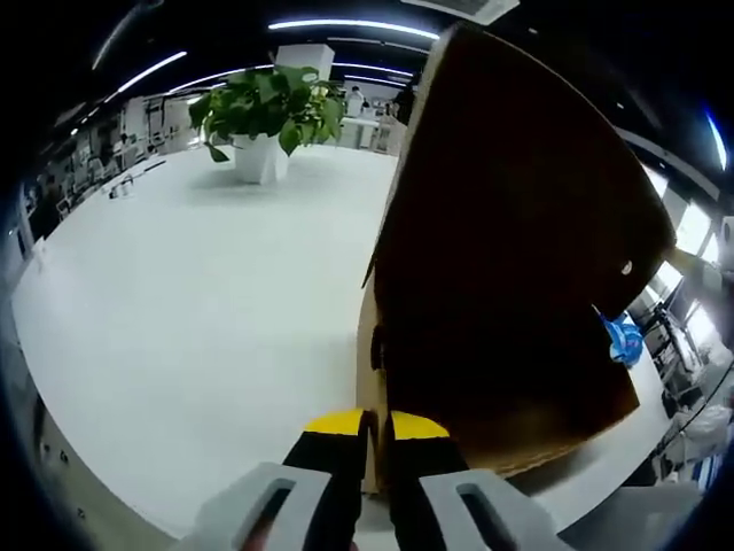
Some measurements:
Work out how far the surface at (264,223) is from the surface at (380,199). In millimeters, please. 251 mm.
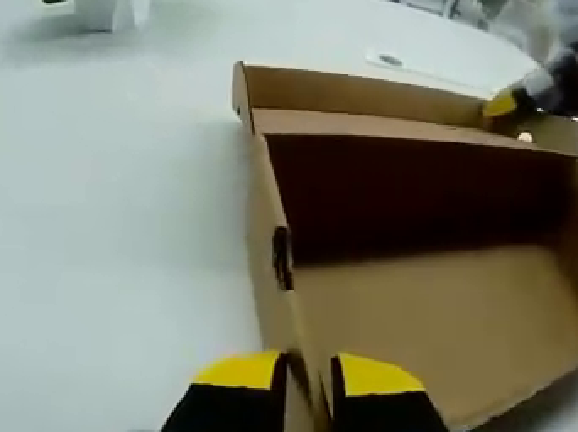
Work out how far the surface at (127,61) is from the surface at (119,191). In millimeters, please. 239 mm.
